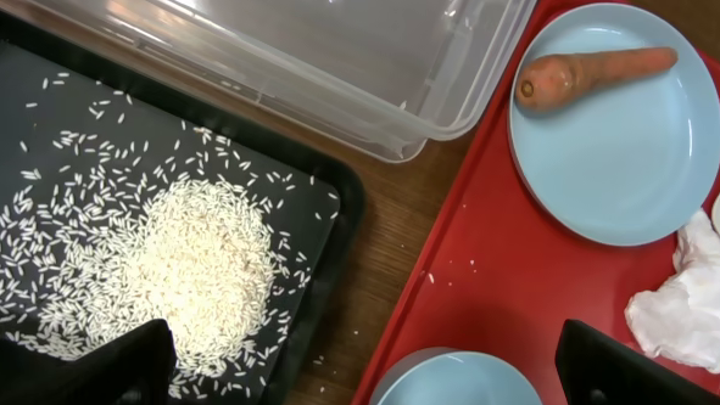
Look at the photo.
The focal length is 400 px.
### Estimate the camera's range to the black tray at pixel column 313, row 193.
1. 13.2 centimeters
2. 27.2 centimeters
2.

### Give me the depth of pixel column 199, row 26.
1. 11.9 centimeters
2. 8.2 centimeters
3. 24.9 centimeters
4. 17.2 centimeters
4.

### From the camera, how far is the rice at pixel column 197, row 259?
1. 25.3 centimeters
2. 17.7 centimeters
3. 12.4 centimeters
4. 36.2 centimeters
1.

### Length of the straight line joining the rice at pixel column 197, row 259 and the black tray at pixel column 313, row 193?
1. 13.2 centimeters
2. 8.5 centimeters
2.

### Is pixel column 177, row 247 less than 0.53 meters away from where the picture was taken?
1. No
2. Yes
2.

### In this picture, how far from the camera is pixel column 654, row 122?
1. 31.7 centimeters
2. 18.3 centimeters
1.

